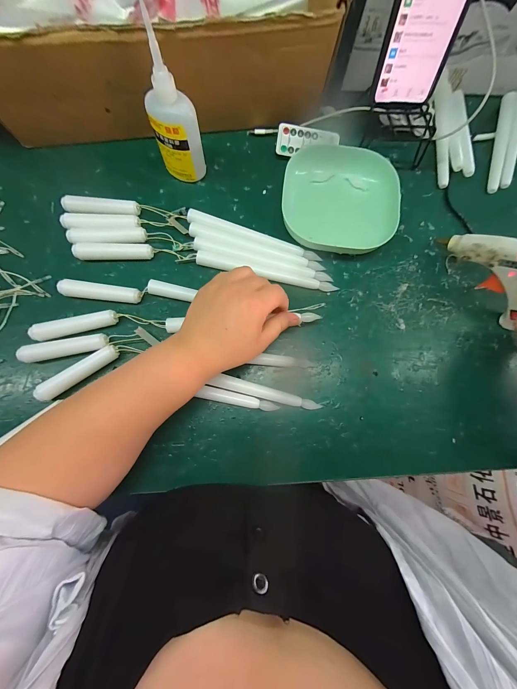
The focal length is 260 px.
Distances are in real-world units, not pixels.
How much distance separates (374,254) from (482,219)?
6.50 inches

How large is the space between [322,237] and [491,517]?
2.151 ft

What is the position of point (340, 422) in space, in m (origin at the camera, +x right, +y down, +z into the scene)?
(0.093, 0.090, 0.298)

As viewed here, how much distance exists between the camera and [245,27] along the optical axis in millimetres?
259

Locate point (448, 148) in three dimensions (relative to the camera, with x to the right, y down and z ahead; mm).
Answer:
(262, -270, 359)

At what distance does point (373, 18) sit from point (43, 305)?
0.539 metres

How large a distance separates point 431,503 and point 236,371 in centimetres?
68.0

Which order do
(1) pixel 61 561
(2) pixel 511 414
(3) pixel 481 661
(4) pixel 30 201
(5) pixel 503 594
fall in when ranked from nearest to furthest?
(3) pixel 481 661, (1) pixel 61 561, (5) pixel 503 594, (2) pixel 511 414, (4) pixel 30 201

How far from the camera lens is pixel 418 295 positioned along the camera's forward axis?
0.332 metres

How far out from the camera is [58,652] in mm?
144

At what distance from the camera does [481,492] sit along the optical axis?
1.756 feet

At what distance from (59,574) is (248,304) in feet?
0.809

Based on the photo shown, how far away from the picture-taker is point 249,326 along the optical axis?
235 mm

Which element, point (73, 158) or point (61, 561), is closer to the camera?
point (61, 561)

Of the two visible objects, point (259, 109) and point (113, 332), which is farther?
point (259, 109)

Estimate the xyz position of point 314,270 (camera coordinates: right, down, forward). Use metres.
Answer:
(0.069, -0.093, 0.325)

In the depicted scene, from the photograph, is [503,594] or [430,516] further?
[430,516]

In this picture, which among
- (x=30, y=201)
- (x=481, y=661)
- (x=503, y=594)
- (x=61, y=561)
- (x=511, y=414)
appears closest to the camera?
(x=481, y=661)

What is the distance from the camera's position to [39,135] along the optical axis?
35.0 cm

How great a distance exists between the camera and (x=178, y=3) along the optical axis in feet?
0.918

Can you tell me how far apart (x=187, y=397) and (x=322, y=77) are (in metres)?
0.417

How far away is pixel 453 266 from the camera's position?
33.8 cm

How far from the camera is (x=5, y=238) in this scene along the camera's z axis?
0.334 metres
